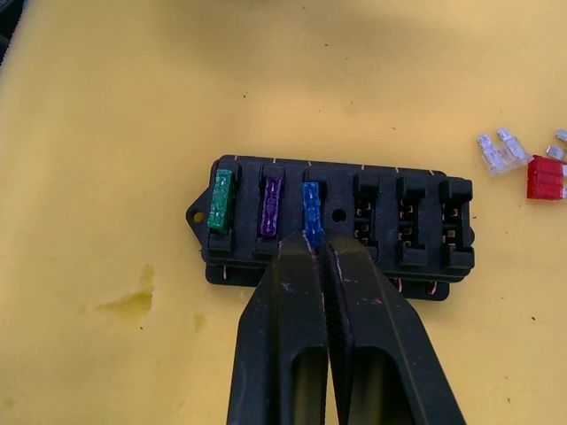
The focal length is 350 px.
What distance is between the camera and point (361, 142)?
161mm

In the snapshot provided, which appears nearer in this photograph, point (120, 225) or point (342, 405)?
point (342, 405)

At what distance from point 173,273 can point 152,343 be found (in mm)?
28

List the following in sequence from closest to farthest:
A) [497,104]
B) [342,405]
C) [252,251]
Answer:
[342,405], [252,251], [497,104]

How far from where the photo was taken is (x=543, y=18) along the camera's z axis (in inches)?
7.08

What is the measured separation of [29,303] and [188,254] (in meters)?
0.066

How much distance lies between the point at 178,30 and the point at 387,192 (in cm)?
12.9

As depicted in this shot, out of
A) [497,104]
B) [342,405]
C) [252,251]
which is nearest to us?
[342,405]

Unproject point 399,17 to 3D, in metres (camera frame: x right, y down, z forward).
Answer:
(0.059, -0.100, 0.177)

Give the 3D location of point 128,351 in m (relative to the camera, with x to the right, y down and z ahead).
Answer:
(-0.062, 0.055, 0.135)

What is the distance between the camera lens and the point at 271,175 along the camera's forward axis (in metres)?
0.135

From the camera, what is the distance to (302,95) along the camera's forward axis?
0.165 meters

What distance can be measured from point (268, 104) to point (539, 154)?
0.131 metres

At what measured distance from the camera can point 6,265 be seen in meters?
0.141

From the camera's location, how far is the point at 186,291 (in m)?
0.141

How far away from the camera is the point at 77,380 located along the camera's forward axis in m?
0.132

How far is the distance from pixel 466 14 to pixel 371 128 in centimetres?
8.5

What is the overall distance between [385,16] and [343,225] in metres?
0.118

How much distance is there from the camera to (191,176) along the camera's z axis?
0.500ft

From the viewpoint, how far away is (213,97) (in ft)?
0.533

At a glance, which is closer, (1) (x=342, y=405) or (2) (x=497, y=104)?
(1) (x=342, y=405)

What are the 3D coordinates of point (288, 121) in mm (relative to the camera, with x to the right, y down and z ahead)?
(2, -41, 162)
